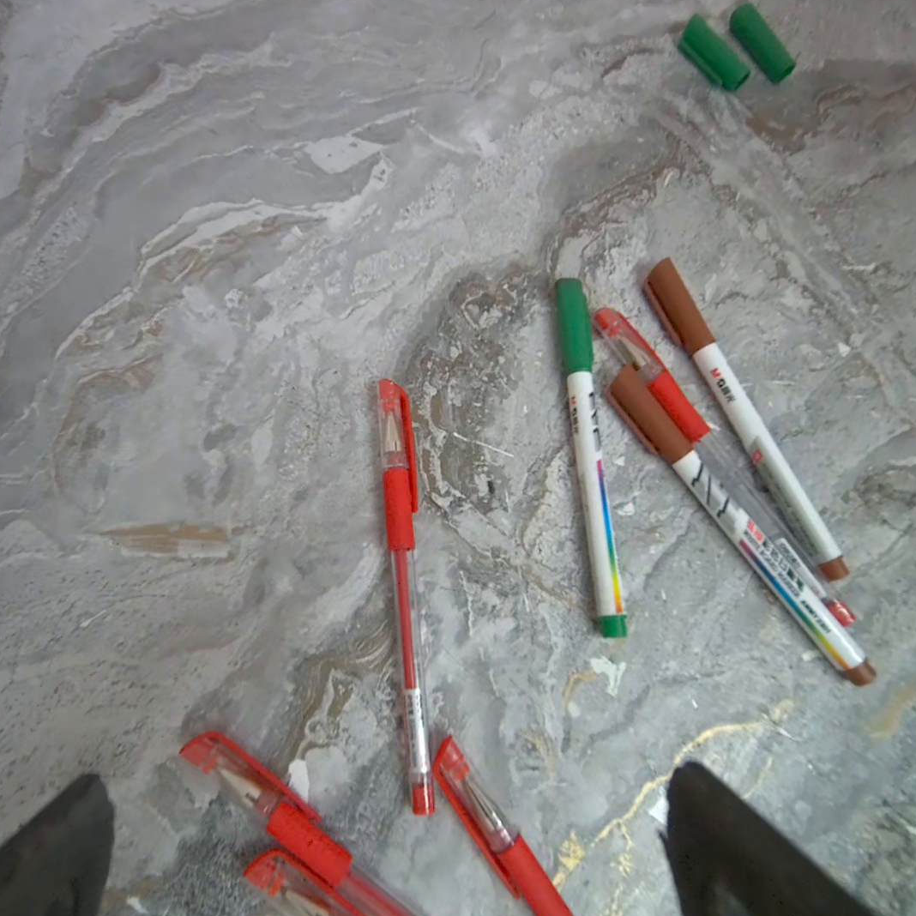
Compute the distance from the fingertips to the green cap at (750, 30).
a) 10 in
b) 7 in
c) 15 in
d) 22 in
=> c)
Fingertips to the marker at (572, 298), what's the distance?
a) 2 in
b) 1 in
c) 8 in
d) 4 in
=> c)
